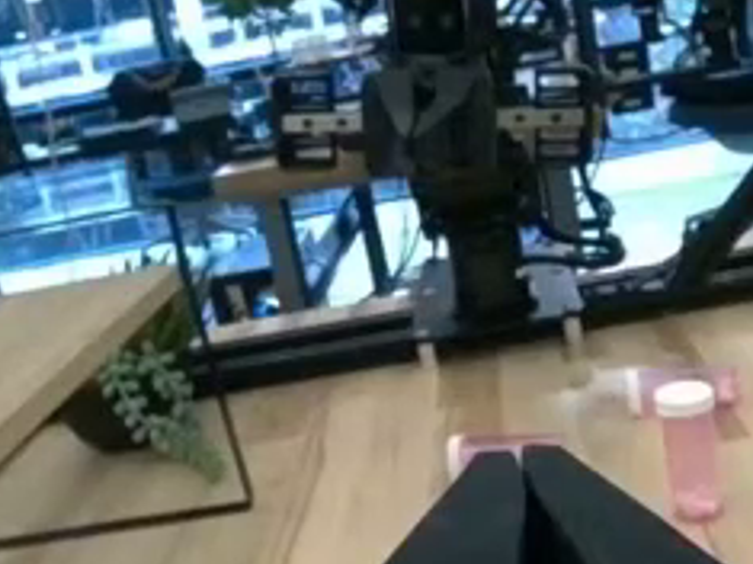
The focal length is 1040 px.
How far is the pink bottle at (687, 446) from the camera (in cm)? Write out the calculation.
Physical size ≈ 6.6 cm
Opposite edges: (685, 382), (690, 520)
Apparent size = √((690 − 685)² + (520 − 382)²) = 138 px
Distance = focal length × physical size ÷ apparent size = 1040 × 6.6 ÷ 138 = 49.7 cm
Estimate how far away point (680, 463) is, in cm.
47.7
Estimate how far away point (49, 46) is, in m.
4.101
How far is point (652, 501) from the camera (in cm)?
50.9
